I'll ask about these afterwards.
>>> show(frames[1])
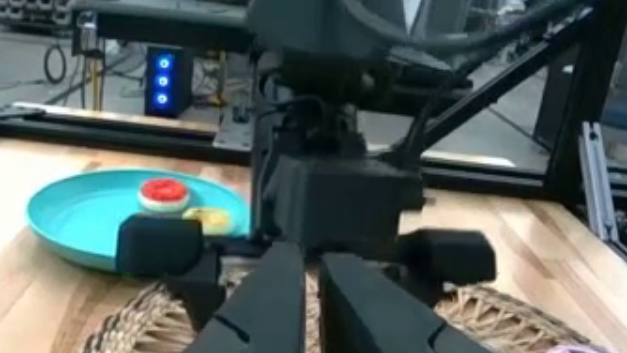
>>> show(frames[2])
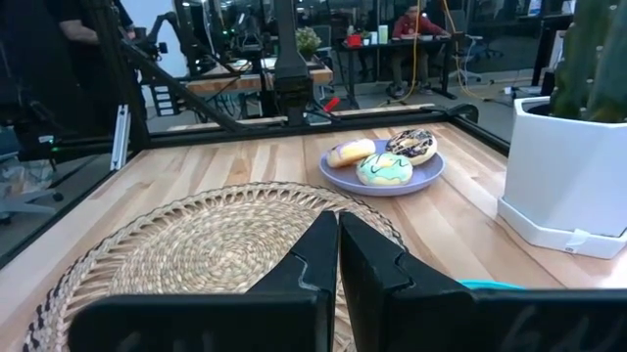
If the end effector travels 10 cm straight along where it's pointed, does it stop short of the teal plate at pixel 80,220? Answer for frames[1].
Yes.

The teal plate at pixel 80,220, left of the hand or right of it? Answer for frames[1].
left

